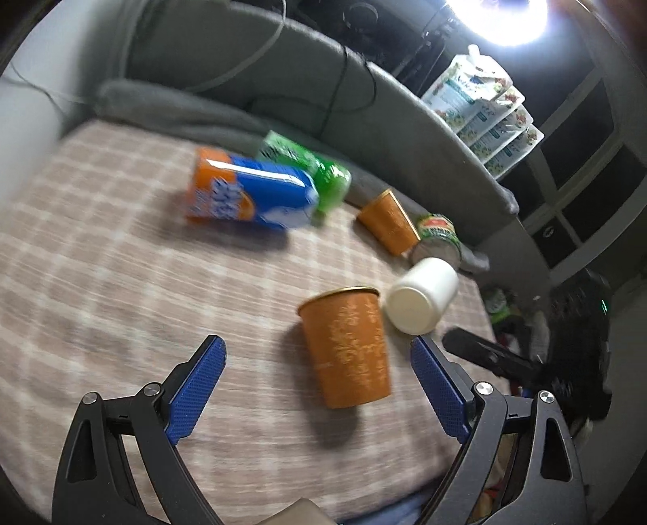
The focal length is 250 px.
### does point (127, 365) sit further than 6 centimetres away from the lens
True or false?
true

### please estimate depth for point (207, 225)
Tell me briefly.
Maybe 21.8 centimetres.

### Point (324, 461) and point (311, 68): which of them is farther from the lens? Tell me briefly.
That's point (311, 68).

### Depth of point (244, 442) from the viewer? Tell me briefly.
Approximately 13.6 centimetres.

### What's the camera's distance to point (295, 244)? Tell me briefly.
27.1 centimetres from the camera.

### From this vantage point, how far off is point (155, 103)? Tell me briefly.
About 21.2 centimetres.

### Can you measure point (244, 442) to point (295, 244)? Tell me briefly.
Looks like 20.1 centimetres.

